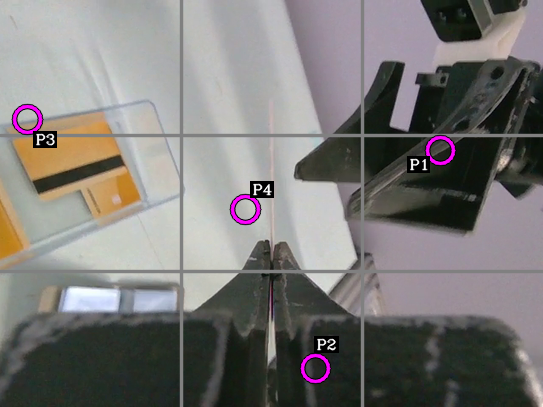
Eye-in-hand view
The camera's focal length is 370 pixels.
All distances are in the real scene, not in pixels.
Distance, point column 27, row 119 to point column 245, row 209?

roughly 27.9 centimetres

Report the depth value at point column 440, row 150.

roughly 20.0 centimetres

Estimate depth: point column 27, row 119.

roughly 31.6 centimetres

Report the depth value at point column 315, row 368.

roughly 3.2 centimetres

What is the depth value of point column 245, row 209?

roughly 51.9 centimetres

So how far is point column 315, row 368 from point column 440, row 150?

roughly 19.5 centimetres

